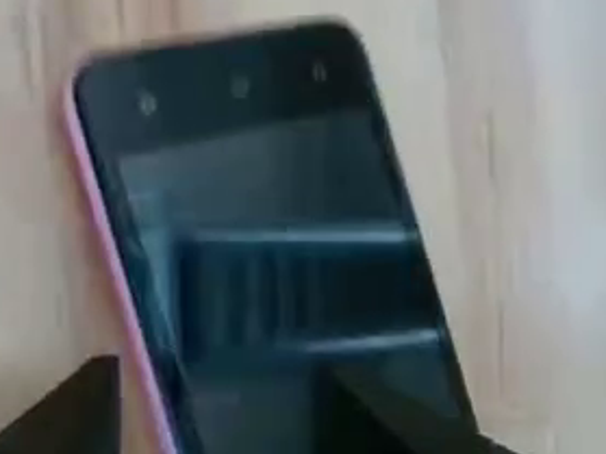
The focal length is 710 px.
Compute the depth of pixel (98, 396) in camera coordinates. In centimeters, please. -> 8.2 centimetres
How far into the scene is pixel (585, 289), counting from the camera in centimeters? -> 21.3 centimetres
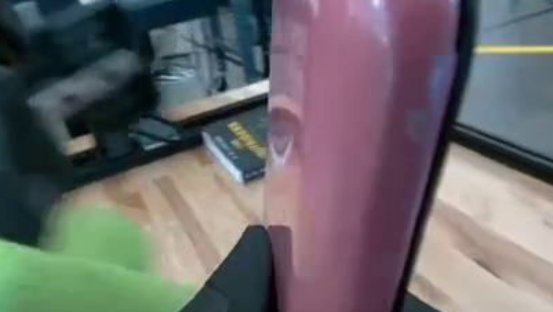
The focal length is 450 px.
Compute the depth of pixel (261, 246) in camera coordinates. In centimeters, please. -> 9.0 centimetres
How far into the scene is pixel (537, 76), counting from the camera in centimeters? -> 286.7 centimetres
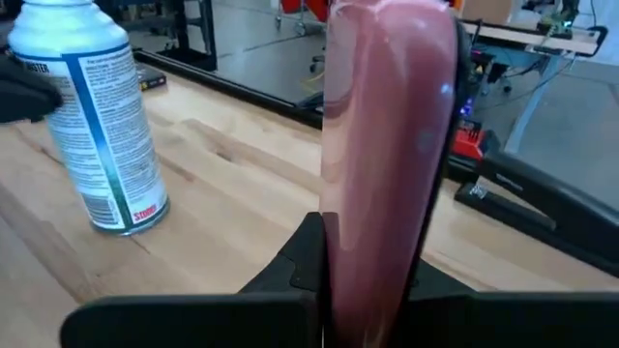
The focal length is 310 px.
Compute the depth of pixel (59, 22) in camera coordinates. In centimeters, please. -> 18.5 centimetres
How far into the scene is pixel (73, 202), counting from the camera in centimeters? -> 30.5 centimetres
